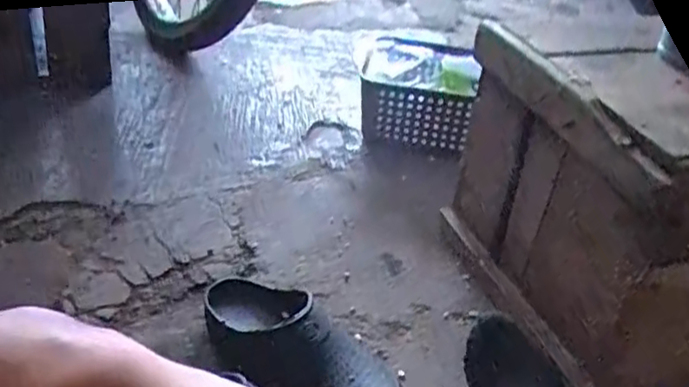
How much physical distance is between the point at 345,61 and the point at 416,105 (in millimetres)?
399

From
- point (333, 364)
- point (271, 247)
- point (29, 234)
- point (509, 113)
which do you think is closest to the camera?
point (333, 364)

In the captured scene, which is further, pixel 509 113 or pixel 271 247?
pixel 271 247

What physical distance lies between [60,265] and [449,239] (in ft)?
1.778

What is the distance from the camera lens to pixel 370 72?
1.030 meters

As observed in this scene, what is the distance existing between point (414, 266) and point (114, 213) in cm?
44.4

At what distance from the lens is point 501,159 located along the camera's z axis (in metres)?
0.829

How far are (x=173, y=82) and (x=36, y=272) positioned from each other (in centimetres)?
34.9

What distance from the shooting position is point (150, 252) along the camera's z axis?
0.888 meters

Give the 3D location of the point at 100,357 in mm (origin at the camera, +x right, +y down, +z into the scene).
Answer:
(-184, 124, 491)

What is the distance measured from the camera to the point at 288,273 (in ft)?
2.708

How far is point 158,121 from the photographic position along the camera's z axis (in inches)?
43.76

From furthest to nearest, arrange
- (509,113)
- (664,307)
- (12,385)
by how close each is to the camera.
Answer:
(509,113), (664,307), (12,385)

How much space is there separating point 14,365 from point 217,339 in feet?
0.910

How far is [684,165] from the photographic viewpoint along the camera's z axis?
51.7 centimetres

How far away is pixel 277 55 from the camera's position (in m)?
1.319

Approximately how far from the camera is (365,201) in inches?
38.05

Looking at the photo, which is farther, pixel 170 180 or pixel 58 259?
pixel 170 180

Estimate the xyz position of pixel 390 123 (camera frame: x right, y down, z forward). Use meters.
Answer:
(0.073, -0.112, 1.047)

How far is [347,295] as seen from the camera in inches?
31.54

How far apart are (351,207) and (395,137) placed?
6.63 inches

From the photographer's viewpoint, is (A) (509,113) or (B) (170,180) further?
(B) (170,180)

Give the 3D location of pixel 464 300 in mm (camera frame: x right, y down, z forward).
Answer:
(146, 130, 793)
